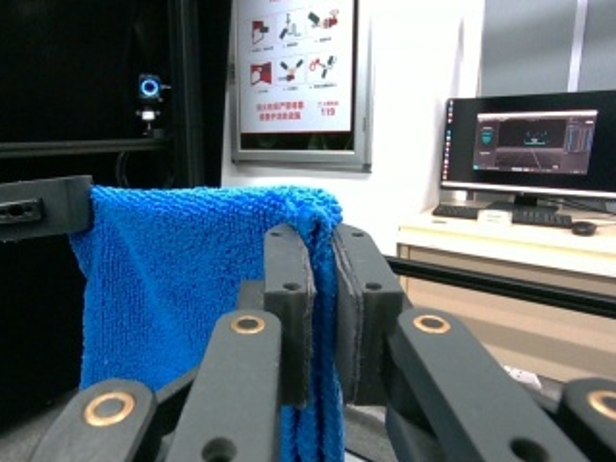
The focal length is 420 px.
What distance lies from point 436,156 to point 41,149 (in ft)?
4.505

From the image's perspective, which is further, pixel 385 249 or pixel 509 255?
pixel 385 249

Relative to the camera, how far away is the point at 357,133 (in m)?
1.434

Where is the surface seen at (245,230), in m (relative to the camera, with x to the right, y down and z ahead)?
(-0.020, 0.000, 0.129)

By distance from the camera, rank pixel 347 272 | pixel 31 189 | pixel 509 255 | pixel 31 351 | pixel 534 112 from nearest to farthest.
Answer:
pixel 347 272
pixel 31 189
pixel 509 255
pixel 31 351
pixel 534 112

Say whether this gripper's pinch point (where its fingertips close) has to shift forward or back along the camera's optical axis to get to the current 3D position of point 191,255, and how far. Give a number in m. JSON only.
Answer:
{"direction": "forward", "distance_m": 0.035}

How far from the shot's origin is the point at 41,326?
1379mm

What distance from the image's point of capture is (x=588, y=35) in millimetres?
1598

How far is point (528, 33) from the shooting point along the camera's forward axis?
66.68 inches

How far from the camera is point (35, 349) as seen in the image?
1384 mm

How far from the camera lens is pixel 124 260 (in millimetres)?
173

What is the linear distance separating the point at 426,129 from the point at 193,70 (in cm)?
86.7

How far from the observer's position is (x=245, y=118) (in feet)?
5.506

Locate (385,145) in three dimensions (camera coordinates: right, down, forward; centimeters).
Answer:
(26.0, -29.0, 143.7)

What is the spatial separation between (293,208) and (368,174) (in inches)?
54.68

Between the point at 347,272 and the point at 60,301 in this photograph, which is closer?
the point at 347,272

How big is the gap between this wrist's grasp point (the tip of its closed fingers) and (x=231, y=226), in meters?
0.032

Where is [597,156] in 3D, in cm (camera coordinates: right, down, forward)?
(96.1, -24.7, 146.0)

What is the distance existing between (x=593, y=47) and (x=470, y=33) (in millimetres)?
431

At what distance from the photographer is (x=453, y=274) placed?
105.4cm

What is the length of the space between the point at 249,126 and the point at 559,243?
114.0 centimetres

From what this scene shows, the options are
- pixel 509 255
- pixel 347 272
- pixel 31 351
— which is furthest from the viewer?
pixel 31 351

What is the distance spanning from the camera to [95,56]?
129.9 cm

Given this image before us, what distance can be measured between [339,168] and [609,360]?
97.2 centimetres

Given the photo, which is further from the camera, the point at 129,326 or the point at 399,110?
the point at 399,110

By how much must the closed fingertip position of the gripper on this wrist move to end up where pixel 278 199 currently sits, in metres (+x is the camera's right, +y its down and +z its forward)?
(-0.009, -0.016, 0.008)

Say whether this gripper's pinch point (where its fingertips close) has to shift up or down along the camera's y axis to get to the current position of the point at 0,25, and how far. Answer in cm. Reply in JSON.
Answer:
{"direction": "up", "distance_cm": 56.8}
